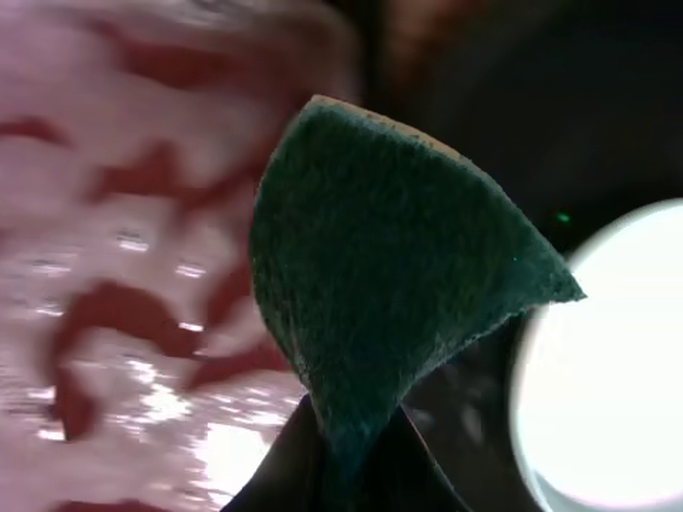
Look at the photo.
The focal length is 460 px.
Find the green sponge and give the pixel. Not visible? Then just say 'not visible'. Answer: (x=379, y=270)
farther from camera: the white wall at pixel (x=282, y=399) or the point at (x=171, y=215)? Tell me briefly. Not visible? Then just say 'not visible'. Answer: not visible
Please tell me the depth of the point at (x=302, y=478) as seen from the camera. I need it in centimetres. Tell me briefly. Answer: Close to 6.2 centimetres.
